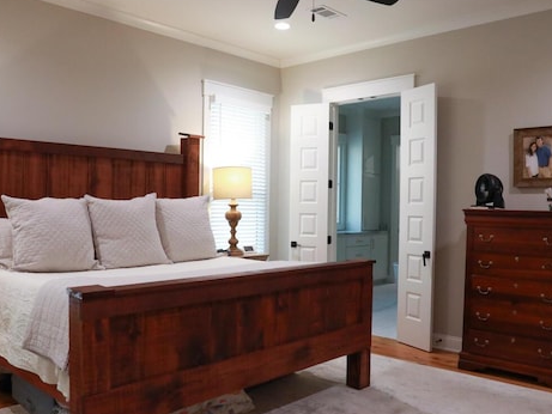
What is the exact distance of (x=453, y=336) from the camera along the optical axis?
170 inches

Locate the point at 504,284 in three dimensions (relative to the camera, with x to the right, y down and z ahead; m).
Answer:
(1.69, 0.57, 3.62)

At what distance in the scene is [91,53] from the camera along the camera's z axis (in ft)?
13.9

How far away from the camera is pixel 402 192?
15.0 ft

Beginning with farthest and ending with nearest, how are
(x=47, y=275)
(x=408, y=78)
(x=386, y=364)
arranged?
(x=408, y=78) → (x=386, y=364) → (x=47, y=275)

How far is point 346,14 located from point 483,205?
196 centimetres

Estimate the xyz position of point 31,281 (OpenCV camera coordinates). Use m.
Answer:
(-1.31, 0.40, 2.73)

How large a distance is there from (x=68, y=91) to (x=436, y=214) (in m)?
3.26

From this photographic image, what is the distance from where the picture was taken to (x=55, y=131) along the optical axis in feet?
13.2

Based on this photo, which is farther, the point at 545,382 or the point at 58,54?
the point at 58,54

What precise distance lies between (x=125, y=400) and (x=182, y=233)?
196cm

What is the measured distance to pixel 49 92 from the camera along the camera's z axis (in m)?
3.99

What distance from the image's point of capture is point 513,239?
3.58 meters

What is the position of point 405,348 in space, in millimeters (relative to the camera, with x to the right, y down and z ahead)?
(1154, 1265, 4382)

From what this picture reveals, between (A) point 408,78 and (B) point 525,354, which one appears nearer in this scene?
(B) point 525,354

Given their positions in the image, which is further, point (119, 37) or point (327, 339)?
point (119, 37)

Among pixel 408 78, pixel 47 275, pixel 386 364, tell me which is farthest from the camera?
pixel 408 78

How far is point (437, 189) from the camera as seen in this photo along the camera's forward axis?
444 centimetres

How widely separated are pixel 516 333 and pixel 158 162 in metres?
3.26

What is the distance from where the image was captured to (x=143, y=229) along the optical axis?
12.1 feet

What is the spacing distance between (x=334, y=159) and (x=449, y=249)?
154 cm

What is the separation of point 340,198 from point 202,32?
3925mm

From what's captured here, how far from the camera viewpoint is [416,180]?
14.5 feet
